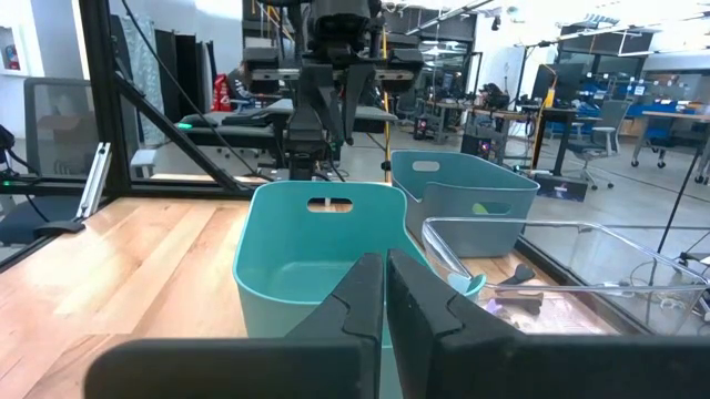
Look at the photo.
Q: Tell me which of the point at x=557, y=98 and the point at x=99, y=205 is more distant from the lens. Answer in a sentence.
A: Depth comparison of the point at x=557, y=98 and the point at x=99, y=205: the farther is the point at x=557, y=98.
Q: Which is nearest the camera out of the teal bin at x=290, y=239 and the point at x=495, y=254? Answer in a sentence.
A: Depth-wise, of the teal bin at x=290, y=239 and the point at x=495, y=254, the nearer is the teal bin at x=290, y=239.
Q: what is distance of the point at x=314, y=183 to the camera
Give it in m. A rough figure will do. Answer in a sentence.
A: From the viewpoint of this photo, the point at x=314, y=183 is 0.5 metres away.
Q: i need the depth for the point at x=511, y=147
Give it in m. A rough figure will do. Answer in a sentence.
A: Looking through the camera, the point at x=511, y=147 is about 4.7 metres away.
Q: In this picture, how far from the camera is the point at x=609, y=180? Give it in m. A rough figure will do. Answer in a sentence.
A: The point at x=609, y=180 has a depth from the camera of 4.5 metres.
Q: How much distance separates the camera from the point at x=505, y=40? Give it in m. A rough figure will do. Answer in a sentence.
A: Seen from the camera, the point at x=505, y=40 lies at a depth of 5.0 metres.
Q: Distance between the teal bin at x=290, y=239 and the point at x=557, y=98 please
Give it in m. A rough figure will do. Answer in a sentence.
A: The distance separating the teal bin at x=290, y=239 and the point at x=557, y=98 is roughly 4.2 metres.
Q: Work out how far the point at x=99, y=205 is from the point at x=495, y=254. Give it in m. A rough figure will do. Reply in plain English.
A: Straight-line distance, the point at x=99, y=205 to the point at x=495, y=254: 0.7 metres.
